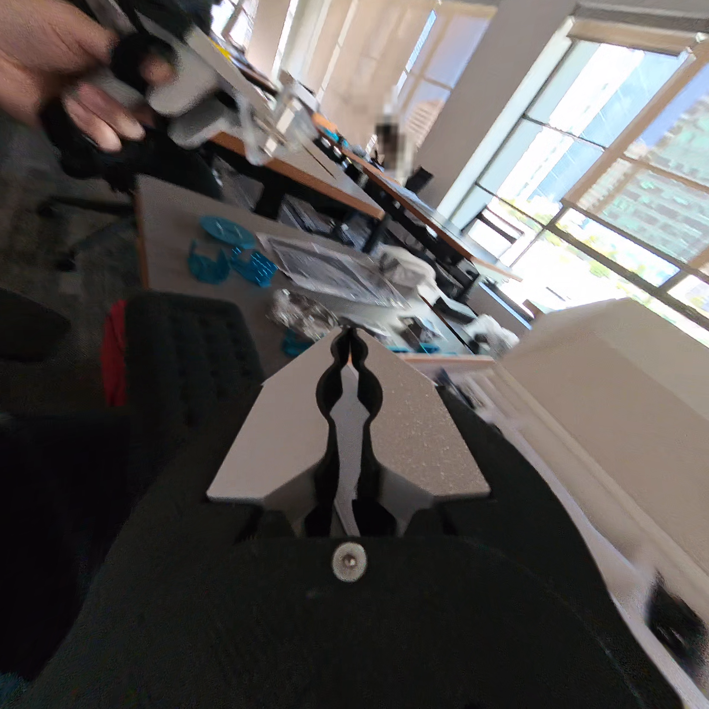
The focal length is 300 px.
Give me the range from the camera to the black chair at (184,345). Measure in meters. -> Around 0.245 meters.
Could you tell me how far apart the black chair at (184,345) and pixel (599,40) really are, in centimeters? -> approx 464.1 centimeters
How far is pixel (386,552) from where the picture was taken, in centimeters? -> That's 5.1 centimeters.
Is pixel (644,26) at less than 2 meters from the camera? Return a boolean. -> False
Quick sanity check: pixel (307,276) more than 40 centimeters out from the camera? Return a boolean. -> True
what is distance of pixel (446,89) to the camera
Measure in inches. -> Pixel (446,89) sits about 158.8 inches away.
